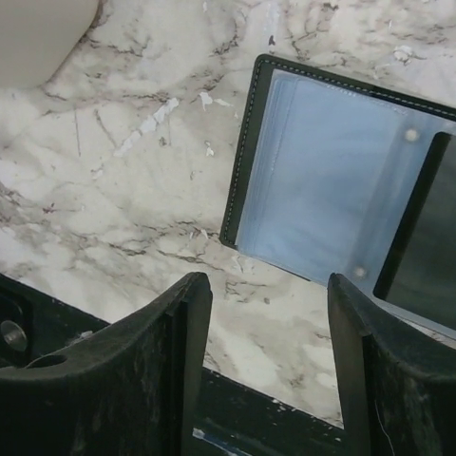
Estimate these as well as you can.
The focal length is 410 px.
In the approach direction, what's the distance between the fingertips and the card holder seen at (x=395, y=192)? I need it in centimeters. about 5.1 cm
Should the TCP slide left or right to align with the card holder seen at (x=395, y=192)? right
